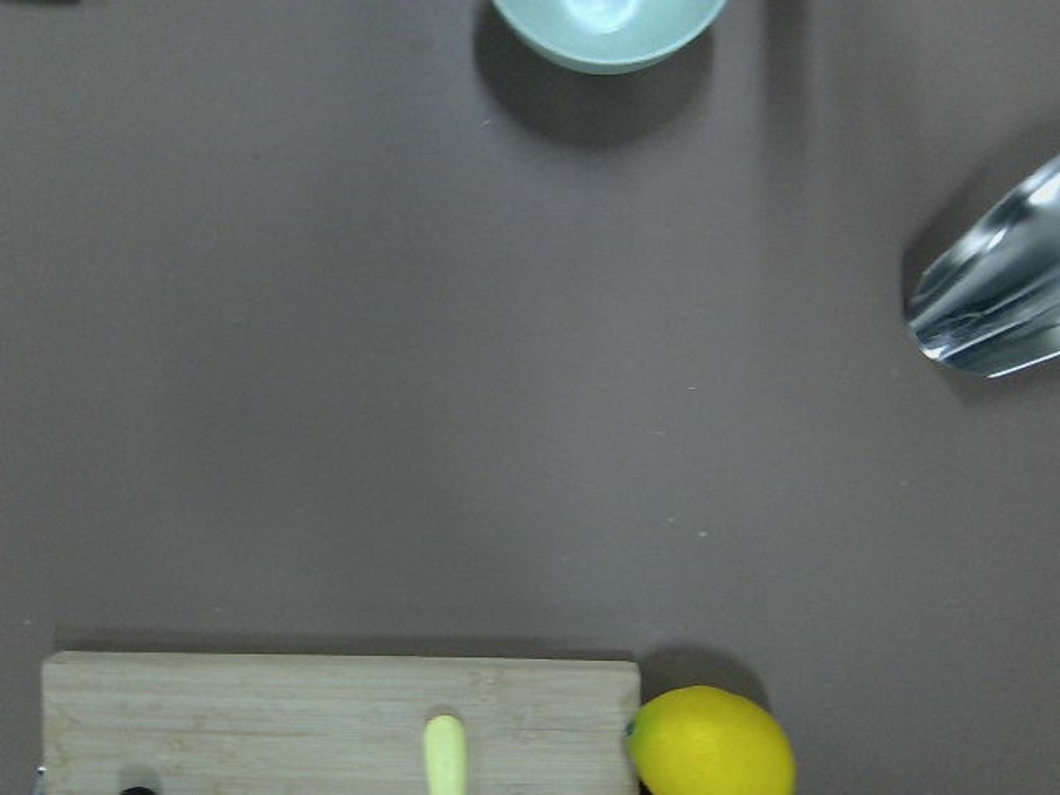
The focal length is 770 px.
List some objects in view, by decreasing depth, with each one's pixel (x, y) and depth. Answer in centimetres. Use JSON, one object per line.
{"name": "wooden cutting board", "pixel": [171, 724], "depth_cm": 42.0}
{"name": "light green handle", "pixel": [444, 737], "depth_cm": 41.4}
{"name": "metal scoop", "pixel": [989, 305], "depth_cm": 41.2}
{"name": "yellow lemon", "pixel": [694, 739], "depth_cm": 38.4}

